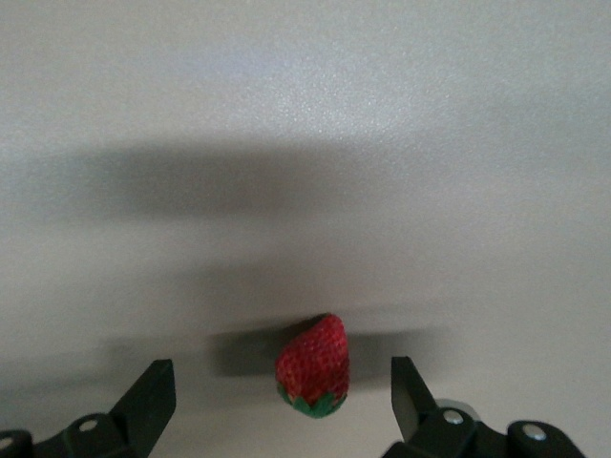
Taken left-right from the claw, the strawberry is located 12 mm right.
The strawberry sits 139 mm from the camera.
